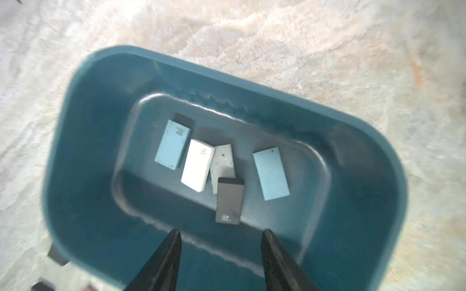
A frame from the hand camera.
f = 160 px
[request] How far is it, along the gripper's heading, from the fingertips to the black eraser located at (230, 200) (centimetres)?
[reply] approx. 5.6 cm
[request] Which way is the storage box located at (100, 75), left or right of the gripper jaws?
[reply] left
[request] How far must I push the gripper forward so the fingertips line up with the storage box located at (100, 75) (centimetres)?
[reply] approx. 8.0 cm
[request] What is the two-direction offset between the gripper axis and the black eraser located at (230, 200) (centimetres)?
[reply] right by 0.6 cm, down by 2.6 cm
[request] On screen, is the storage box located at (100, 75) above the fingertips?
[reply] yes
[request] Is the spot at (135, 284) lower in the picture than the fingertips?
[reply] yes
